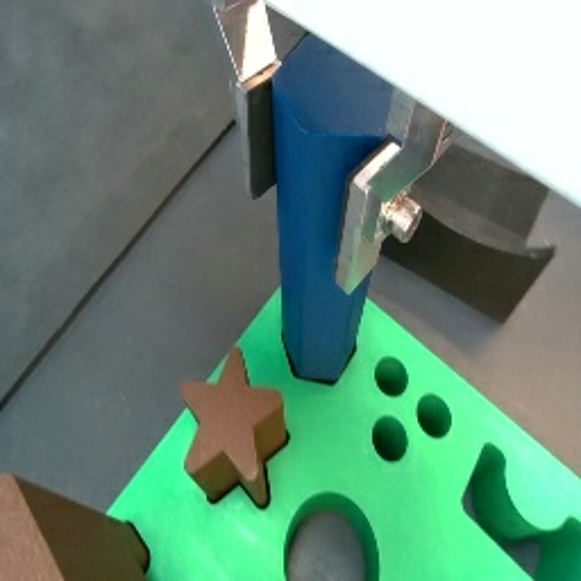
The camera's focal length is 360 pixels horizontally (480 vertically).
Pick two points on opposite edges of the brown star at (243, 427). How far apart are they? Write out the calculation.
Real size ~ 4.7 cm
Edges: (198, 430), (284, 425)
Size in the image = sqrt((284 - 198)**2 + (430 - 425)**2) = 86 px
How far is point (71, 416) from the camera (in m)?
0.284
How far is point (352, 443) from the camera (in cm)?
21.8
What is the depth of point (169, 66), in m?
0.372
